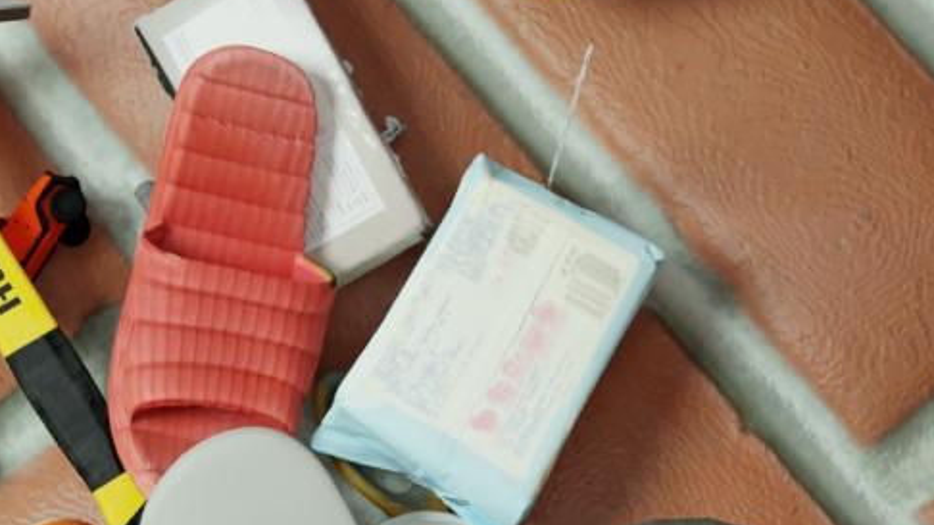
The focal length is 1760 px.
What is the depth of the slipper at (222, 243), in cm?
86.7
